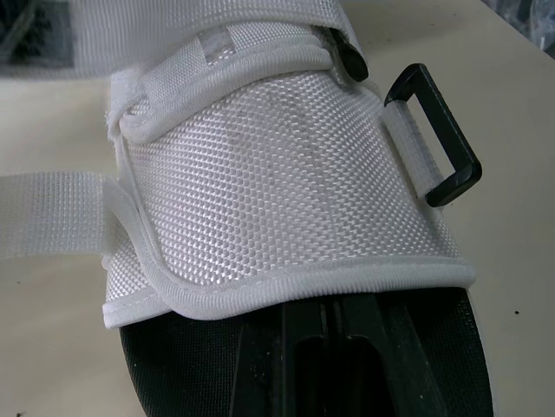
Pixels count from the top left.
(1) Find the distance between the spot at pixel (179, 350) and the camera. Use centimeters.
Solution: Approximately 9.6 cm.
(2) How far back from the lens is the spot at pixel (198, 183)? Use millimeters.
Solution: Close to 81 mm.
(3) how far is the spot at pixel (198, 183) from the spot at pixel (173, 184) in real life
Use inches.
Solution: Around 0.3 in, point to point.
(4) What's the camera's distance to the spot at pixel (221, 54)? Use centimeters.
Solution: About 8.5 cm from the camera.
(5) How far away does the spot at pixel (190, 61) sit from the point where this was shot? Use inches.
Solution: It's 3.4 in away.
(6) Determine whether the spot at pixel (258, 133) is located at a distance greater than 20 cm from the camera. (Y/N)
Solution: N
